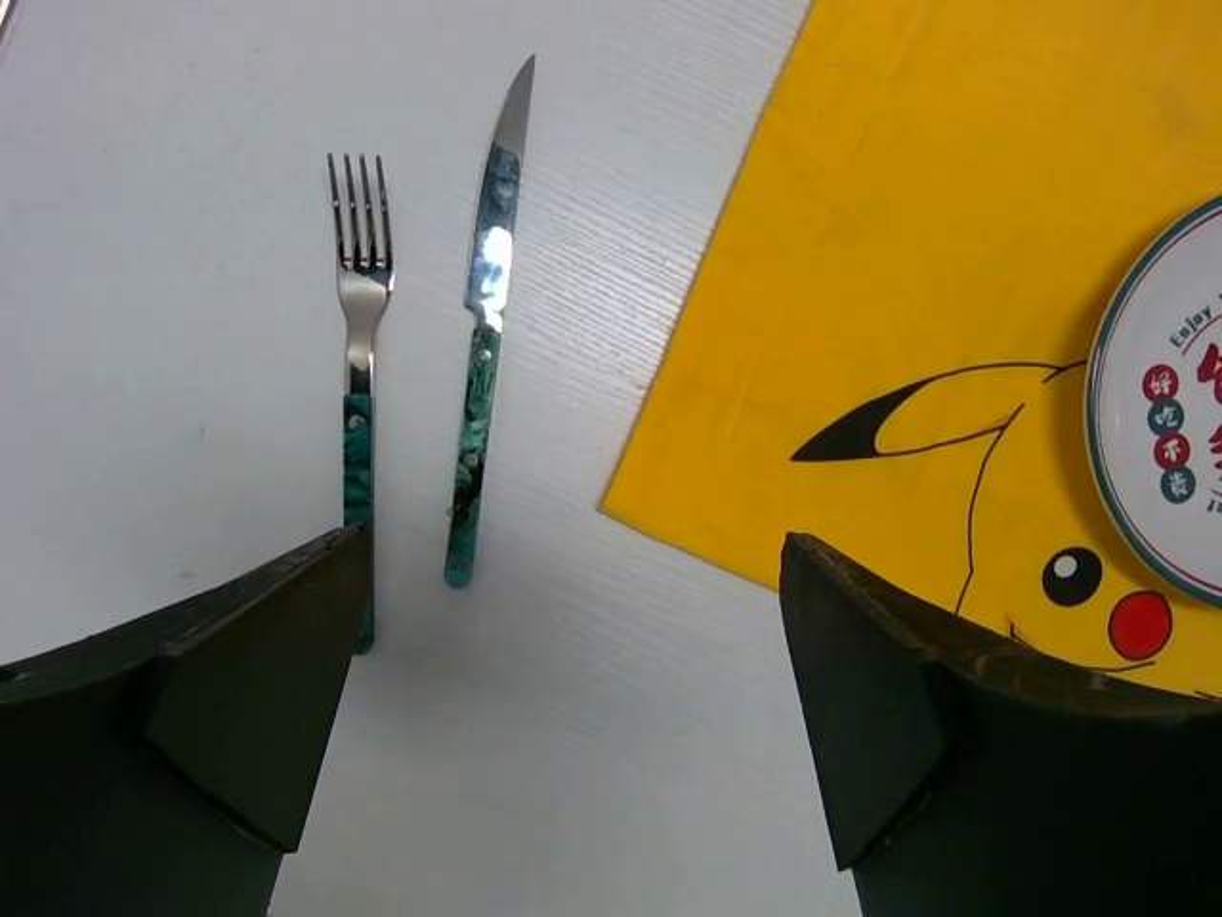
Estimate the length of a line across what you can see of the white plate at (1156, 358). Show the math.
Real size ≈ 14.6 cm
Edge pixels: (1154, 243), (1154, 568)
Size in pixels = 568 − 243 = 325 px
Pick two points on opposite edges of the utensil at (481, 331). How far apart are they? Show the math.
Real size ≈ 22.1 cm
Edge pixels: (450, 583), (513, 82)
Size in pixels = √((513 − 450)² + (583 − 82)²) = 505 px
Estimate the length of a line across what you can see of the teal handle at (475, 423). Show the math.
Real size ≈ 11.5 cm
Edge pixels: (456, 587), (487, 329)
Size in pixels = √((487 − 456)² + (587 − 329)²) = 260 px
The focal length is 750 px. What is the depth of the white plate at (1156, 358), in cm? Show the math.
Distance from the camera = focal length × real size / size in pixels = 750 × 14.6 / 325 = 33.7 cm
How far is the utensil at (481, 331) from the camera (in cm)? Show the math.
Distance from the camera = focal length × real size / size in pixels = 750 × 22.1 / 505 = 32.8 cm
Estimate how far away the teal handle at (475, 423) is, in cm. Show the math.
Distance from the camera = focal length × real size / size in pixels = 750 × 11.5 / 260 = 33.2 cm
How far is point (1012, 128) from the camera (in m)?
0.34
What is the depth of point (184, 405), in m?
0.33
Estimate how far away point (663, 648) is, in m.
0.35
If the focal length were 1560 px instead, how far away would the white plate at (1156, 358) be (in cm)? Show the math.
Distance from the camera = focal length × real size / size in pixels = 1560 × 14.6 / 325 = 70.1 cm
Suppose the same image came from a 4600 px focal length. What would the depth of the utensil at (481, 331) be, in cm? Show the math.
Distance from the camera = focal length × real size / size in pixels = 4600 × 22.1 / 505 = 201.3 cm
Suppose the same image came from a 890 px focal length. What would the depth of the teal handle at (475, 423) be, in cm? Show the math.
Distance from the camera = focal length × real size / size in pixels = 890 × 11.5 / 260 = 39.4 cm
